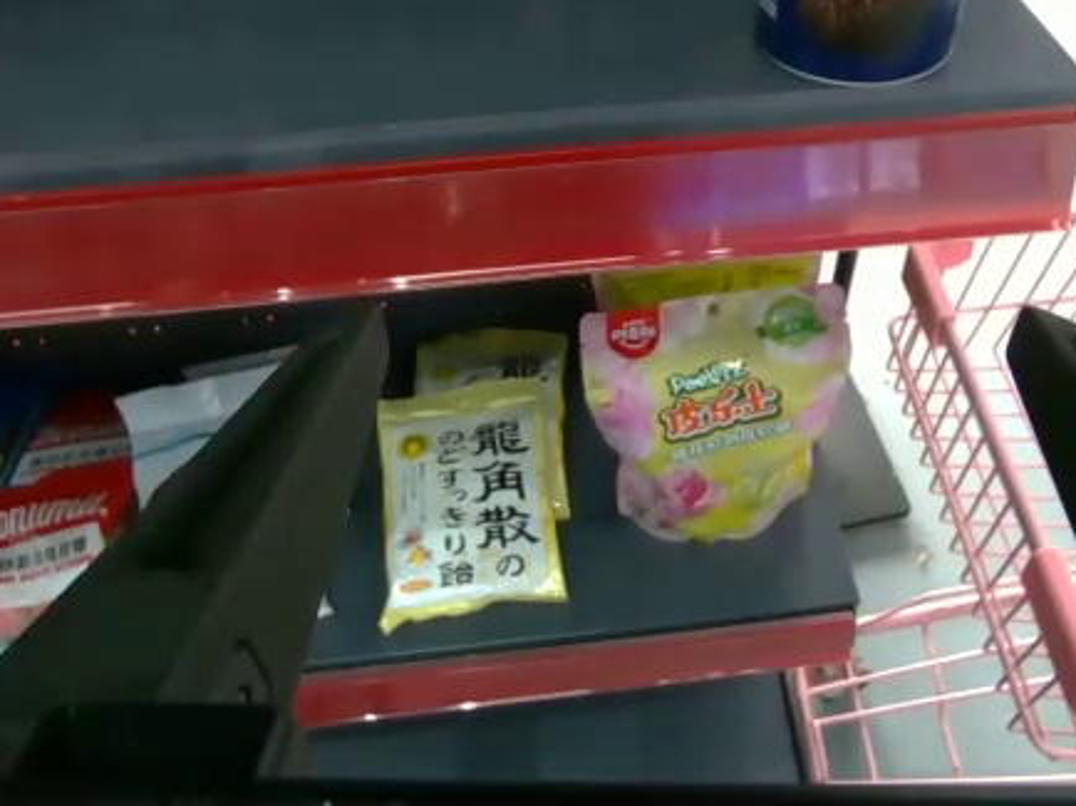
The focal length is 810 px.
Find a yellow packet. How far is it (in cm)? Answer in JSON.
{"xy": [472, 509], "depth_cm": 61.1}
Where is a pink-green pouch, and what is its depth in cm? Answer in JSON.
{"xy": [715, 410], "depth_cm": 53.6}
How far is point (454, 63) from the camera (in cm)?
27.1
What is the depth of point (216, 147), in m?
0.24
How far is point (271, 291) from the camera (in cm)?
24.7
